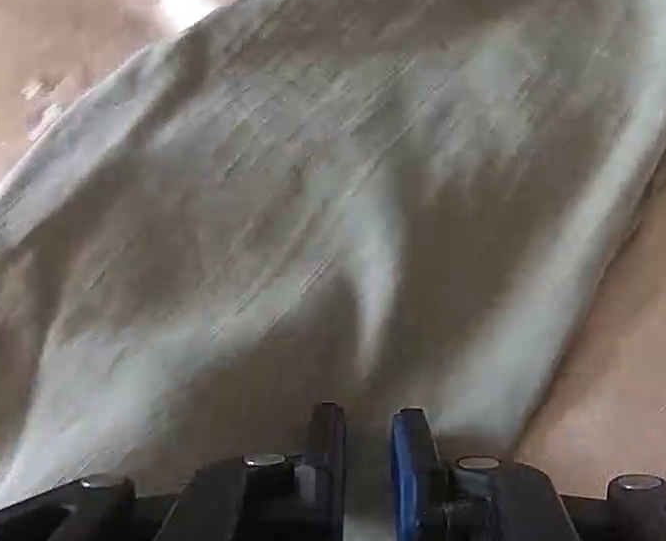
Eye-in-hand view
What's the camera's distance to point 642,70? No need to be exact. Point 642,70 appears at a camera distance of 182 millimetres.
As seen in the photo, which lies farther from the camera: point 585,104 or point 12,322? Of point 585,104 and point 12,322, the more distant from the viewpoint is point 585,104.
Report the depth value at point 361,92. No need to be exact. The camera is separated from point 361,92 by 175 millimetres.
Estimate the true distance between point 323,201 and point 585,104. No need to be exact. Between point 323,201 and point 585,104, the distance is 73 millimetres.
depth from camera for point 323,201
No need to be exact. In this image, the depth of point 323,201 is roughly 166 millimetres.
